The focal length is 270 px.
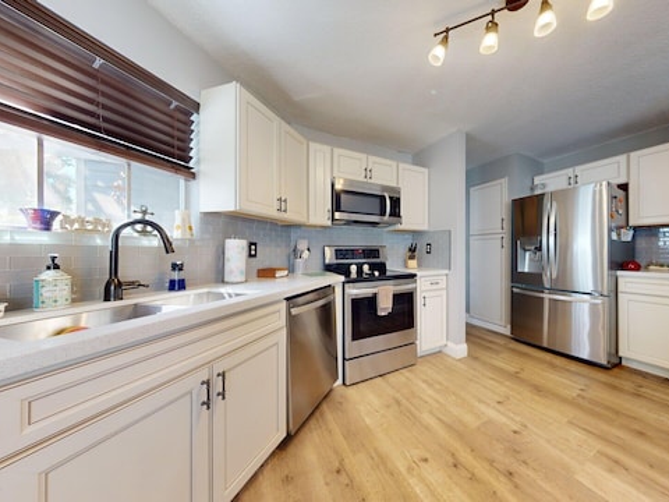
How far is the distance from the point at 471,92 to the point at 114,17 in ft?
7.29

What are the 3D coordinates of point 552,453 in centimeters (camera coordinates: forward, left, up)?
(128, -121, -112)

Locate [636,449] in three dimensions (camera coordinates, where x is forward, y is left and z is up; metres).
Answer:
(1.22, -1.69, -1.11)

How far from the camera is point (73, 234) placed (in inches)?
52.6

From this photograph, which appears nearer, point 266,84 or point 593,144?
point 266,84

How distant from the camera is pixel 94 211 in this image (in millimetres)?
1496

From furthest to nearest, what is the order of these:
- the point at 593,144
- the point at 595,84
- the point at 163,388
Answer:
the point at 593,144 → the point at 595,84 → the point at 163,388

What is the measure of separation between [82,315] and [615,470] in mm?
2518

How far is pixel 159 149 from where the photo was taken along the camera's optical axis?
1.67m

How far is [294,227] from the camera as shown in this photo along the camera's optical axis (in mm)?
2744

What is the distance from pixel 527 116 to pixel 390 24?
1.71 meters

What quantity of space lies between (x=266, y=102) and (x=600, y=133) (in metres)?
3.42

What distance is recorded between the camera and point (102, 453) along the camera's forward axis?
2.66ft

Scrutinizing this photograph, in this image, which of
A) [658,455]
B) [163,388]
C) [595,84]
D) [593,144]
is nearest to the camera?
[163,388]

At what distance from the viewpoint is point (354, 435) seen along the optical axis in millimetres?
1616

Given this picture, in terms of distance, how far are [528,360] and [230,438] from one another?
2646 millimetres

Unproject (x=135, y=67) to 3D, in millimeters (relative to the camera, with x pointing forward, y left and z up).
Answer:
(1559, 965, 931)

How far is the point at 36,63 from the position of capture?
1272 millimetres

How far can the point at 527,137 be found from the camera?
269 centimetres

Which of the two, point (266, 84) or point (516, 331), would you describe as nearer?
point (266, 84)

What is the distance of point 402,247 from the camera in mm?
3224

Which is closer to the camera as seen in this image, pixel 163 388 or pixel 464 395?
pixel 163 388

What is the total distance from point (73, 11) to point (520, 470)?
2949 mm
